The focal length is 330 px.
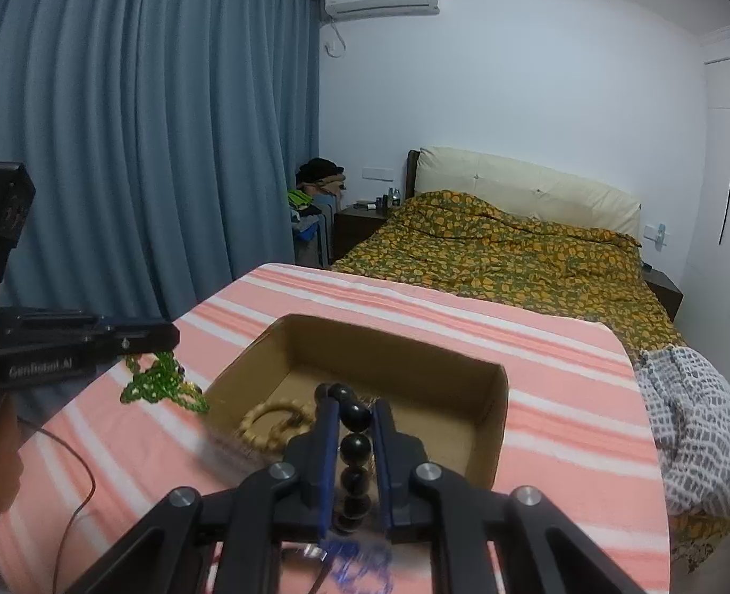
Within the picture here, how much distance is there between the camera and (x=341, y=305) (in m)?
0.585

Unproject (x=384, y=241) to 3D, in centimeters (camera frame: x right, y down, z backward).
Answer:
(10.3, -29.4, -173.3)

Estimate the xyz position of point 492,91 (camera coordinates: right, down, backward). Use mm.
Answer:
(820, -1317, -1678)

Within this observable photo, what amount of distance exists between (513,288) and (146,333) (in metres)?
1.359

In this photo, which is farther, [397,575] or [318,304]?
[318,304]

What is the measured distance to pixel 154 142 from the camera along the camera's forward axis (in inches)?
41.32

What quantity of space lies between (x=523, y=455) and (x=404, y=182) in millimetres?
2168

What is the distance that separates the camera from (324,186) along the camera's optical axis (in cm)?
224.2

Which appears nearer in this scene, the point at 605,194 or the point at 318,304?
the point at 318,304

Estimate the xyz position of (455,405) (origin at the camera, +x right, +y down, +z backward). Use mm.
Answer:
(110, 128, -366)

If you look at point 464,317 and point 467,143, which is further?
point 467,143

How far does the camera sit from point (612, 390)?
1.265 ft

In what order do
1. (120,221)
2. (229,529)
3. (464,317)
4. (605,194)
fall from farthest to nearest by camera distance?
(605,194) > (120,221) > (464,317) > (229,529)

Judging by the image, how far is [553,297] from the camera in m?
1.227

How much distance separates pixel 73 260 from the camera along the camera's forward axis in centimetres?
85.4

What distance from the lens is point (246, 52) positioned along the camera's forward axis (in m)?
1.257

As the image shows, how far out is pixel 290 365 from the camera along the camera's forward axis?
1.411 ft

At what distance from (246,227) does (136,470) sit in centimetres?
160.1

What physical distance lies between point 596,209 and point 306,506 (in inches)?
86.84

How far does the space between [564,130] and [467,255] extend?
1.128 meters

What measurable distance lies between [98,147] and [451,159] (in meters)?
1.915

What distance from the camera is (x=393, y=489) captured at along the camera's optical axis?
2.70 inches

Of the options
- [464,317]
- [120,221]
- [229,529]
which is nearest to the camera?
[229,529]
